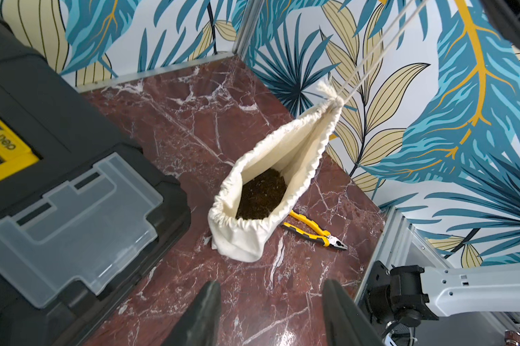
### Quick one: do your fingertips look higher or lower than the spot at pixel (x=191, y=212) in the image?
lower

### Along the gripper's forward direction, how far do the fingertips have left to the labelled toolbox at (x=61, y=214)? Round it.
5 inches

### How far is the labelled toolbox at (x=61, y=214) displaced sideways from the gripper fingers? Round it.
8 inches left

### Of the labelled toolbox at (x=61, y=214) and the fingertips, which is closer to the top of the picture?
the labelled toolbox at (x=61, y=214)

